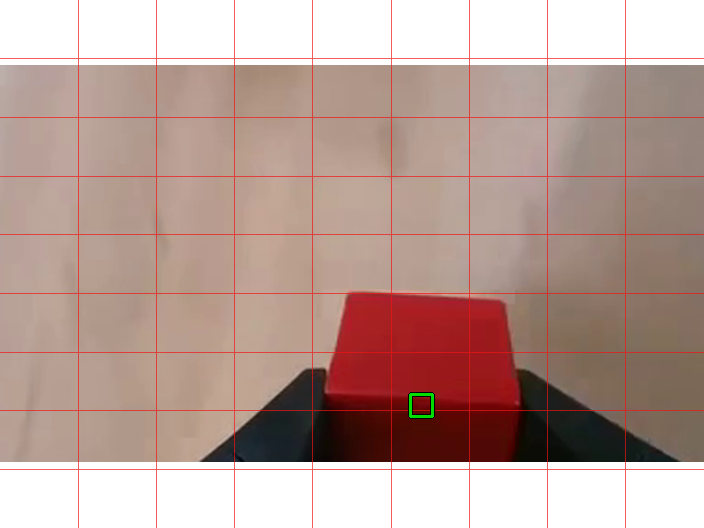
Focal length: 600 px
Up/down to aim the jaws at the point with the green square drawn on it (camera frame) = up
